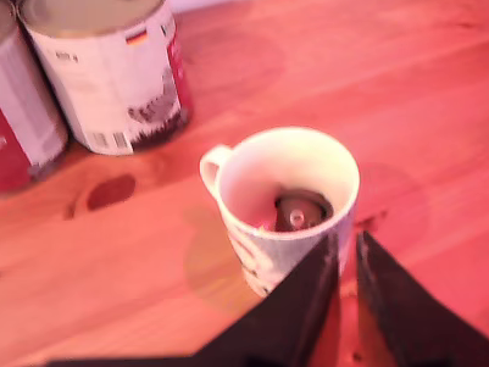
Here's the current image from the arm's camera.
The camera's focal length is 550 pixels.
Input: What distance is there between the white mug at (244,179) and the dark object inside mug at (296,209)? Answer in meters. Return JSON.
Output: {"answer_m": 0.042}
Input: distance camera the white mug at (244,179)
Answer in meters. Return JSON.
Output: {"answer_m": 0.332}
